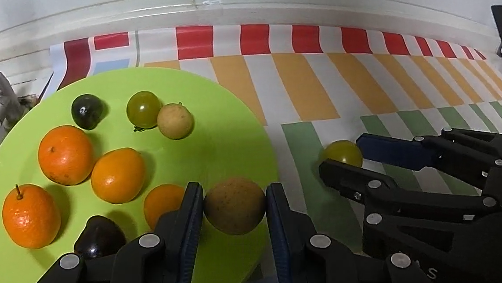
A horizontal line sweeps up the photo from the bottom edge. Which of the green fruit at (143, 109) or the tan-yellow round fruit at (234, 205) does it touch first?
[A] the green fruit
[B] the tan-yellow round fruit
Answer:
[B] the tan-yellow round fruit
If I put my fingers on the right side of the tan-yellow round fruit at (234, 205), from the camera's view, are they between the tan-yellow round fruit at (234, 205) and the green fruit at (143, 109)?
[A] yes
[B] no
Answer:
[B] no
